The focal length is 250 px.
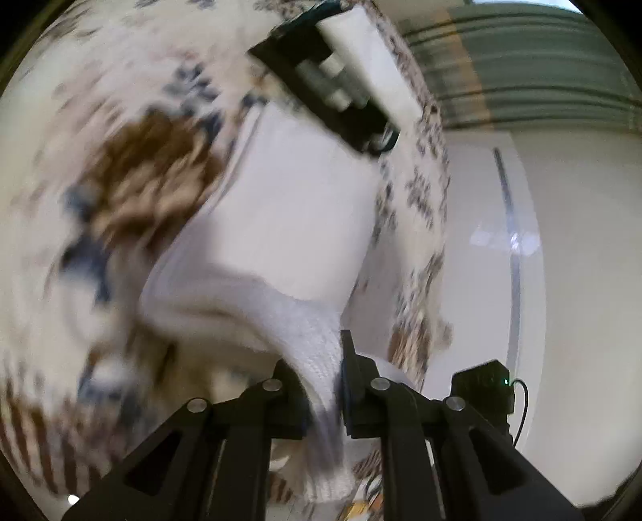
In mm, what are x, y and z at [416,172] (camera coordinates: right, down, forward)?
(280, -300, 657)

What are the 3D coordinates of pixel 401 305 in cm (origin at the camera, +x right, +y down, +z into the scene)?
(18.2, 7.9, 54.6)

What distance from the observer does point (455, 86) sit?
99.8cm

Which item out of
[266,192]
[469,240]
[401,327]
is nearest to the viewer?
[266,192]

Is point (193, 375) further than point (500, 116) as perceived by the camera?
No

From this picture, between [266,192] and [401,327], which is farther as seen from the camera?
[401,327]

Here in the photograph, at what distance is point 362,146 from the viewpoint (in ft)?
1.316

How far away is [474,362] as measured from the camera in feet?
2.368

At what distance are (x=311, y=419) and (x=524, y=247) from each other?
44.50 inches

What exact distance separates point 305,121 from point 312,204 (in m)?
0.135

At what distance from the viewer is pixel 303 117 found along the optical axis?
310mm

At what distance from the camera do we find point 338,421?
80 mm

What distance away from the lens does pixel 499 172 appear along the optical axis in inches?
38.34

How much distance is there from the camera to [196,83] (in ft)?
0.578

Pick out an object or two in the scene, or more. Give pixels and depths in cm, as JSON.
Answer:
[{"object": "white knit garment", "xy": [289, 209], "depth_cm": 27.2}, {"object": "patterned fleece blanket", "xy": [145, 192], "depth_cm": 15.6}]

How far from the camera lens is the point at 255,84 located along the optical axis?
0.238 m

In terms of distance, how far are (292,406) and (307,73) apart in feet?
1.313

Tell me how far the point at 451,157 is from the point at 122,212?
58.07 inches
